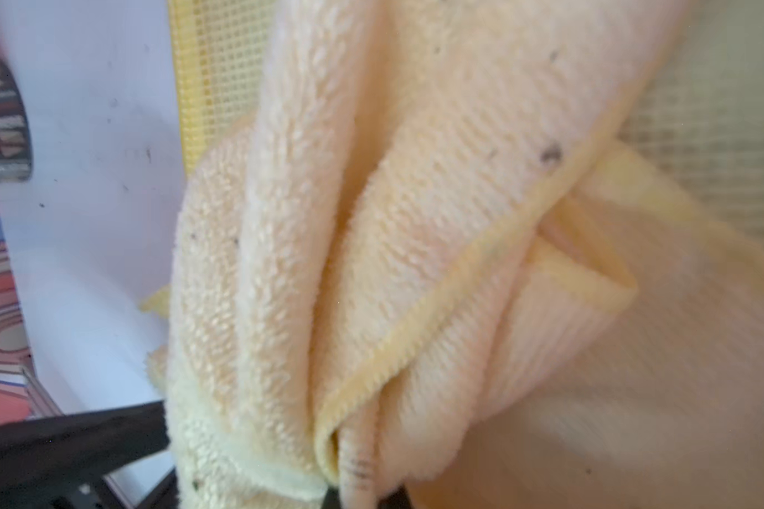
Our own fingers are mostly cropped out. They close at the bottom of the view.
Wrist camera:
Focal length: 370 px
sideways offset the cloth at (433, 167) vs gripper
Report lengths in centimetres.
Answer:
0.4 centimetres right.
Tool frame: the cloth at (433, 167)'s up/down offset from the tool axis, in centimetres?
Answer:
7.5 centimetres up.
